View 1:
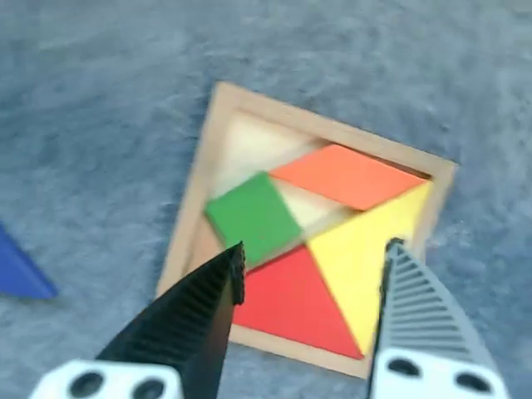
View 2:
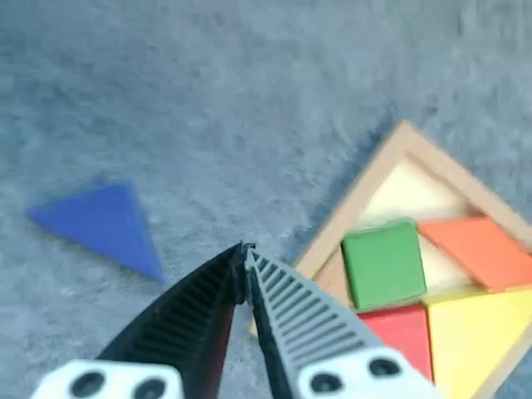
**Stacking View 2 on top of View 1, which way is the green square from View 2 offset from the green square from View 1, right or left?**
right

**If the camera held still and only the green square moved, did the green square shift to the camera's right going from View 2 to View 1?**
no

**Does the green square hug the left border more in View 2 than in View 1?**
no

